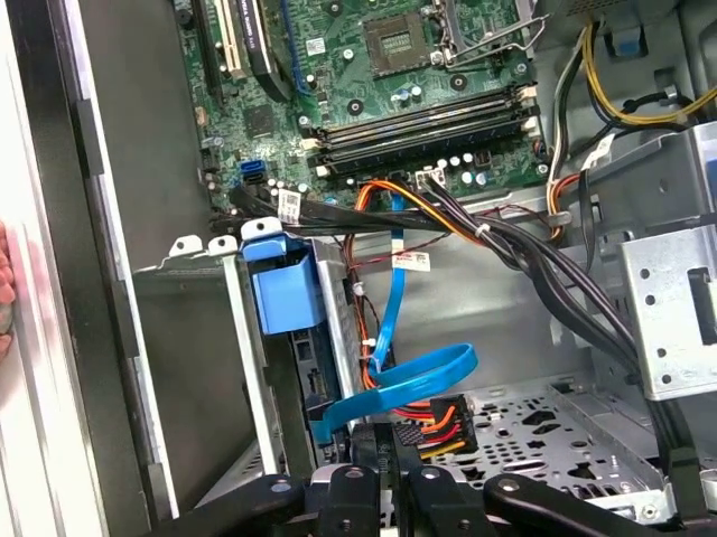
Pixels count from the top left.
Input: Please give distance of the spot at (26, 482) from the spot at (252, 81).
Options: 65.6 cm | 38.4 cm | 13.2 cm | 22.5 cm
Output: 38.4 cm
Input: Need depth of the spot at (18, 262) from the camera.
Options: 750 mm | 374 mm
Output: 374 mm
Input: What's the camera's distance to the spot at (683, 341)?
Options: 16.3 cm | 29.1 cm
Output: 16.3 cm
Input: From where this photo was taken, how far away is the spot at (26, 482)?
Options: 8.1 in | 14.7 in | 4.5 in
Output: 14.7 in
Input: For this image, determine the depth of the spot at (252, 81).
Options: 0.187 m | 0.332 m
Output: 0.332 m
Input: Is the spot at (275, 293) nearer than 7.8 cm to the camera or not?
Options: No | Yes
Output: No
